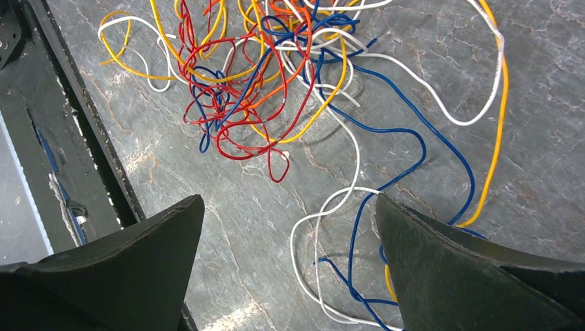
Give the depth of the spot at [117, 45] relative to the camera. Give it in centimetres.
28.5
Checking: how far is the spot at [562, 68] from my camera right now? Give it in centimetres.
14.6
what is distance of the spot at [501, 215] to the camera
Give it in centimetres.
15.8
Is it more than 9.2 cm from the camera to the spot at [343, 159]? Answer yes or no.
Yes.
